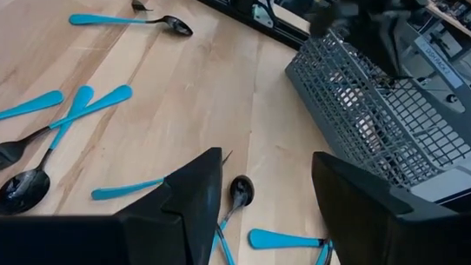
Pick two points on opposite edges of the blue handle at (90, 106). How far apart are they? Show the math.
Physical span ≈ 10.4 cm
Opposite edges: (51, 123), (131, 89)
Span in pixels = √((131 − 51)² + (123 − 89)²) = 87 px
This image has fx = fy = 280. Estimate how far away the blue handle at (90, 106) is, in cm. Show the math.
Depth = focal length × physical span ÷ span in pixels = 280 × 10.4 ÷ 87 = 33.5 cm
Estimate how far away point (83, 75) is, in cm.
36.3
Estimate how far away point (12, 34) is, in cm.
35.1
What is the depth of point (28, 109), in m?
0.303
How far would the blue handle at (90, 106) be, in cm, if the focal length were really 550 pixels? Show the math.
Depth = focal length × physical span ÷ span in pixels = 550 × 10.4 ÷ 87 = 65.7 cm
